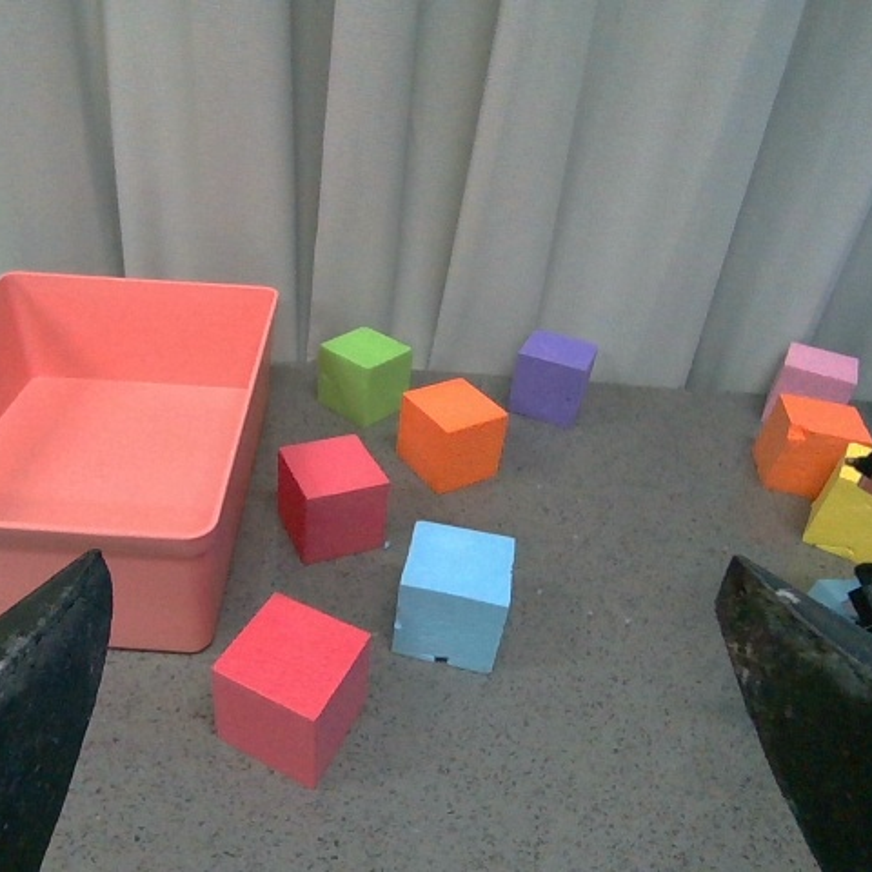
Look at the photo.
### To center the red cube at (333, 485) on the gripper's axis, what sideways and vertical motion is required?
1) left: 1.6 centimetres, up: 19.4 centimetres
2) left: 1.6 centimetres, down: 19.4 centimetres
2

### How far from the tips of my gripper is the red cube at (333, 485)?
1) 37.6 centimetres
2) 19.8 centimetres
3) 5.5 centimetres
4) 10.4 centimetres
1

